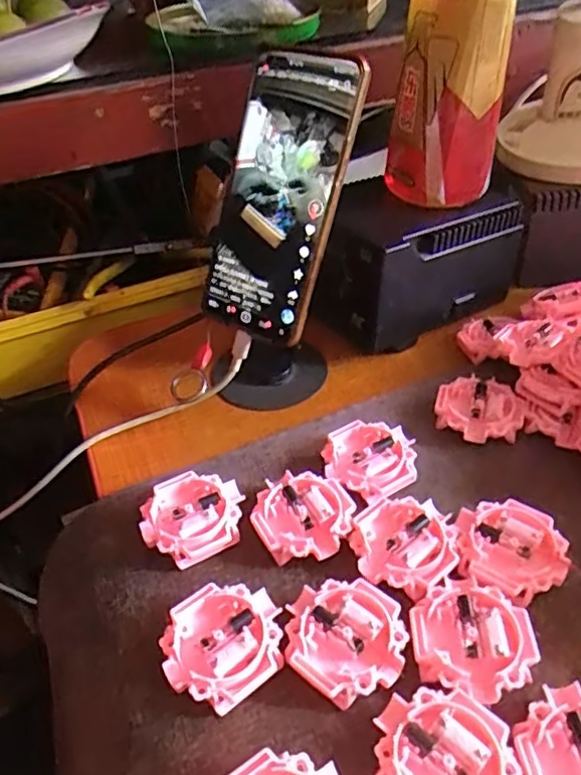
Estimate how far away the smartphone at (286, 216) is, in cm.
36.9
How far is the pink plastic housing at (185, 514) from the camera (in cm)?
33.0
